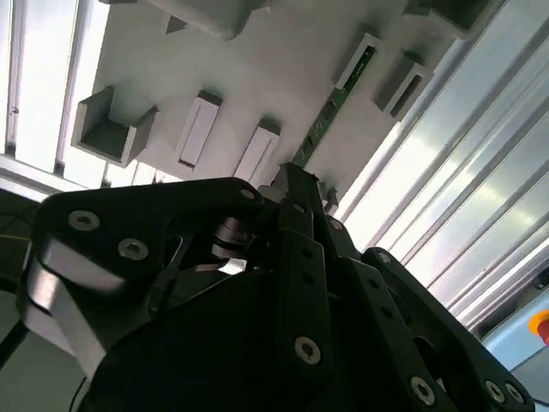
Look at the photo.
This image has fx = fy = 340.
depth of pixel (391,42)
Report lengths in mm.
About 221 mm.
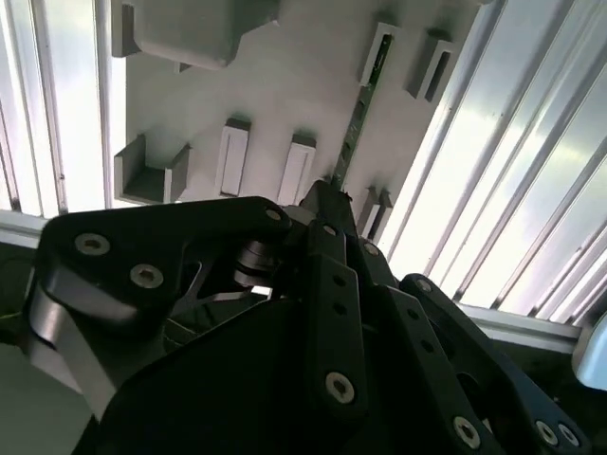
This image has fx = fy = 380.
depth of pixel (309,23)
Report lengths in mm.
About 229 mm.
